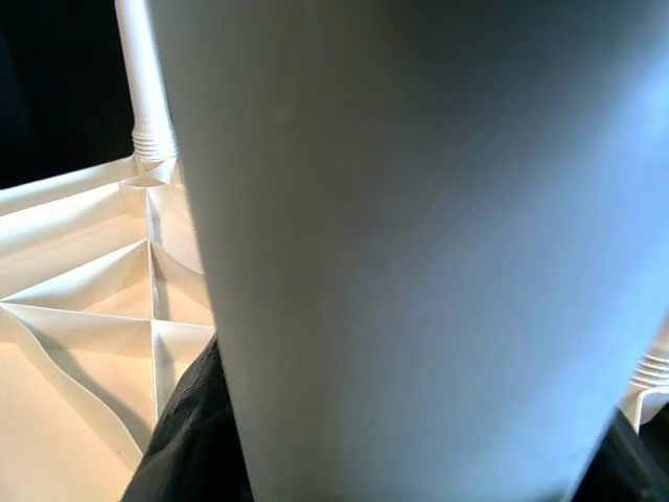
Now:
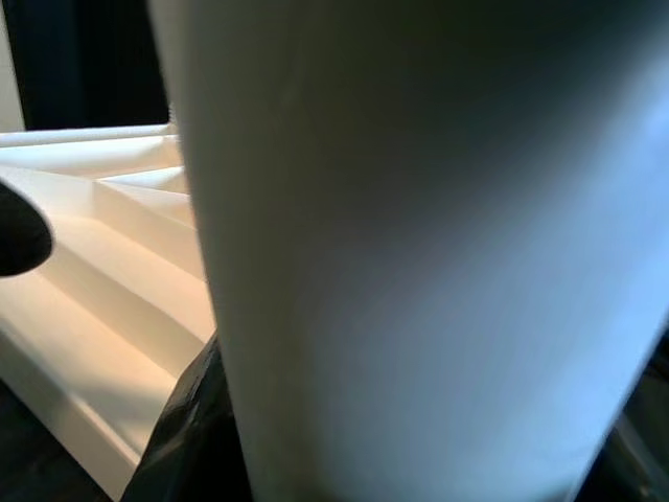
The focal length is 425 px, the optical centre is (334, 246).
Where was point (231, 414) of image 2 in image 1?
on the gripper
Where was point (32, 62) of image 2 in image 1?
out of view
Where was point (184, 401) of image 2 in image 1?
on the gripper
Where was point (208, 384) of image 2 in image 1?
on the gripper
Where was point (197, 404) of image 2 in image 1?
on the gripper
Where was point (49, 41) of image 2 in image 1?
out of view
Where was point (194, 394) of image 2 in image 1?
on the gripper
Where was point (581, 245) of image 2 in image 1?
out of view
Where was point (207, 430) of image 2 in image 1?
on the gripper
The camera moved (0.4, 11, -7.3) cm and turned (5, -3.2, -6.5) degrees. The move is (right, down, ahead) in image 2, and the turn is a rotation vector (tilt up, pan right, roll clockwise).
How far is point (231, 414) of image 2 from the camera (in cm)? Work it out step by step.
Same point in image 1: it moves with the camera, so can't triangulate
Depth by eye ≈ 6.1 cm
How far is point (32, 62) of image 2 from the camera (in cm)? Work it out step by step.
Same point in image 1: out of view, so can't triangulate
Depth by eye ≈ 79.5 cm
